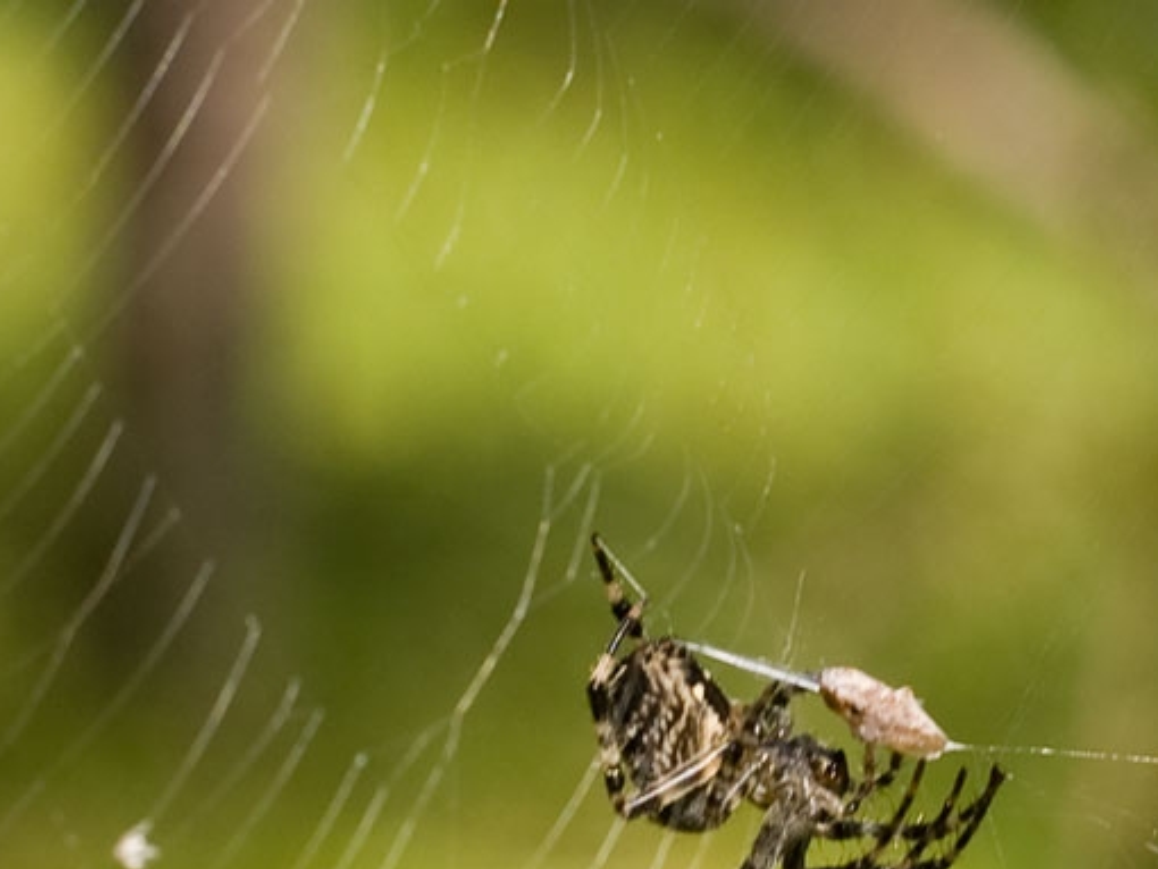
Where along the depth axis is the spider seen at x=766, y=768, counting from the camera?
(1) 15.2in
(2) 7.5in
=> 2
